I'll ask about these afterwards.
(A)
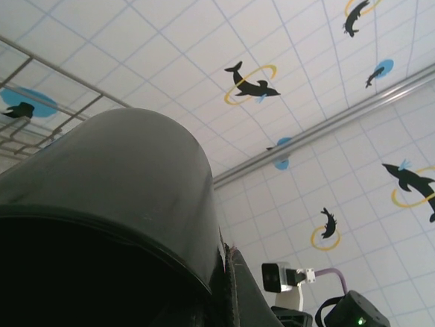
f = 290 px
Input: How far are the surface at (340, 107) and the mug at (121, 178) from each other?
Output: Around 34.0 in, point to point.
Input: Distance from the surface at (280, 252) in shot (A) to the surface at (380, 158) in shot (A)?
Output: Around 15.1 in, point to point.
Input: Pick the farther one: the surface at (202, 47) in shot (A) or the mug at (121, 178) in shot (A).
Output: The surface at (202, 47) in shot (A) is the more distant one.
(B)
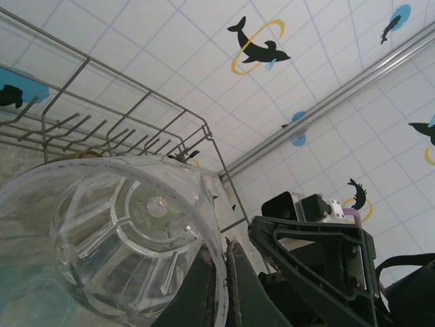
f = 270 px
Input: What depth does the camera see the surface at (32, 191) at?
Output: 4.0 in.
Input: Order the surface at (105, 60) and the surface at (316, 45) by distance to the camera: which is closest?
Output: Should be the surface at (105, 60).
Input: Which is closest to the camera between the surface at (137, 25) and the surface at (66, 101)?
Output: It looks like the surface at (137, 25) is nearer.
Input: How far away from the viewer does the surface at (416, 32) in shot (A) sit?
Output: Around 25.2 in.
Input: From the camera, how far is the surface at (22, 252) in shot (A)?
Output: That's 4.2 in.
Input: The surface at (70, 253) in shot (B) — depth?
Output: That's 5.5 in.
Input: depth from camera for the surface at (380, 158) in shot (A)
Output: Approximately 31.6 in.
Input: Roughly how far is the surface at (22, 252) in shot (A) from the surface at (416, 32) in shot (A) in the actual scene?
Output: approx 31.6 in
